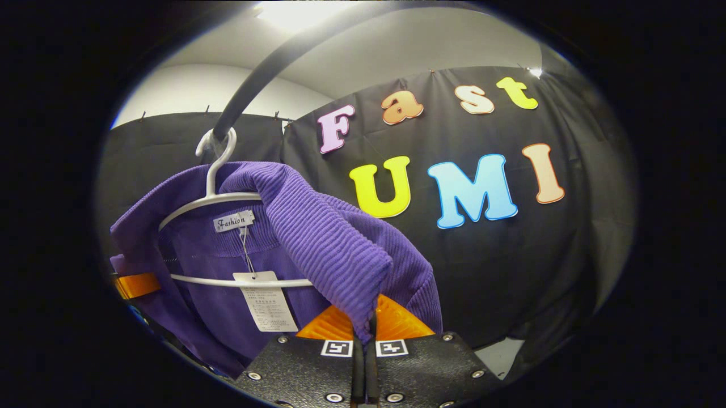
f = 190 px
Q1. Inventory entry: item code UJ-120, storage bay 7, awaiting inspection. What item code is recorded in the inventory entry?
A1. The recorded item code is UJ-120.

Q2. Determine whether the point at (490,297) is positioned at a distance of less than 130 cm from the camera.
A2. yes

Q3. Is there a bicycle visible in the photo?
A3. No, there is not.

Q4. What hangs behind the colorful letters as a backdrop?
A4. Black fabric

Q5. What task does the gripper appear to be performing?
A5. Handling a garment on a hanger

